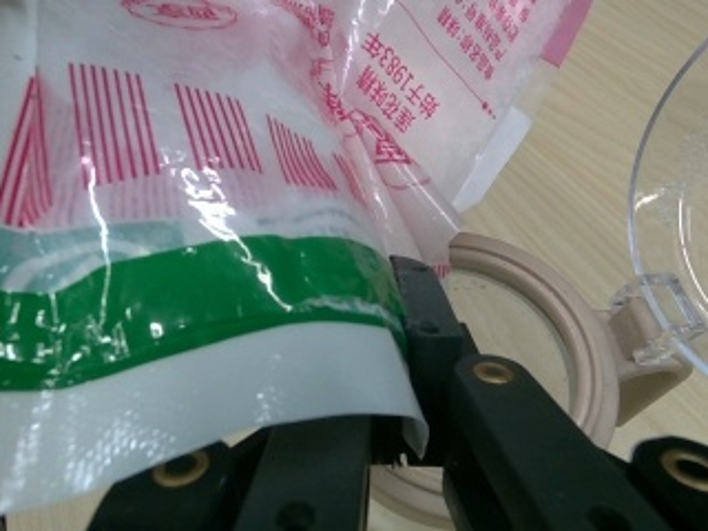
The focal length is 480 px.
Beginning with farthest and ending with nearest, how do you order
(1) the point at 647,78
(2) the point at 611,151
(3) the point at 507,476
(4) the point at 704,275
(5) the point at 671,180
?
(1) the point at 647,78 > (2) the point at 611,151 > (4) the point at 704,275 > (5) the point at 671,180 > (3) the point at 507,476

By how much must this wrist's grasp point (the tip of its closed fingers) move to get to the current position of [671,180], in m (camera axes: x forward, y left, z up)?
(0.007, -0.072, 0.027)

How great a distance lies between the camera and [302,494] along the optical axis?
0.053 m

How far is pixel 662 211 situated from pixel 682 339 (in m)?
0.032

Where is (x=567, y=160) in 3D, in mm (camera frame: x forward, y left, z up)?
(294, -130, 64)

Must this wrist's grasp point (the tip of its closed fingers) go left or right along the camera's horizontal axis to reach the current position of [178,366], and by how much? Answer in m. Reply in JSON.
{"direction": "left", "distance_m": 0.029}

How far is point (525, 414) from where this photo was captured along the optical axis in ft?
0.211

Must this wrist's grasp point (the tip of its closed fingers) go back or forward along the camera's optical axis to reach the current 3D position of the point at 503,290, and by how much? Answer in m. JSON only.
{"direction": "forward", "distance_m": 0.031}

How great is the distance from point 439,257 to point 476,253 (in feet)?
0.048

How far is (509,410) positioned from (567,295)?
80 millimetres

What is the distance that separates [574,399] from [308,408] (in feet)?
0.283

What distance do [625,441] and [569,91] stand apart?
0.771ft

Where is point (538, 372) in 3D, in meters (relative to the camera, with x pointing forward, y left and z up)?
(0.135, -0.052, -0.030)

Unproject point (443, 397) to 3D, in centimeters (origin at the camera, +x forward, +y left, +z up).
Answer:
(7.9, -1.5, -2.2)

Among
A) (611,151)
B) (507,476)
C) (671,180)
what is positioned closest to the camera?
(507,476)

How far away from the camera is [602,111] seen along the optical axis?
0.319 meters

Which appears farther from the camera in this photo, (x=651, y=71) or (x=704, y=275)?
(x=651, y=71)

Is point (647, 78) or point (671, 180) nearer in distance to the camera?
point (671, 180)

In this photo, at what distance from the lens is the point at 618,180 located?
28.4cm

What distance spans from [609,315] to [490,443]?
0.296 ft

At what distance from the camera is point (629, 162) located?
0.960 feet

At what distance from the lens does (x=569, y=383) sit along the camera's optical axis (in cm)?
12.7

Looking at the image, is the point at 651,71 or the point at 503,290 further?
the point at 651,71

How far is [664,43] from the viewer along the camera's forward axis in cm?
36.2

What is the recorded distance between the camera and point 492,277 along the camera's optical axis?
0.475 ft

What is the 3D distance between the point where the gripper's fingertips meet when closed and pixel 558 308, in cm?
5.4

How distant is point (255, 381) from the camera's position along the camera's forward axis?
0.209 ft
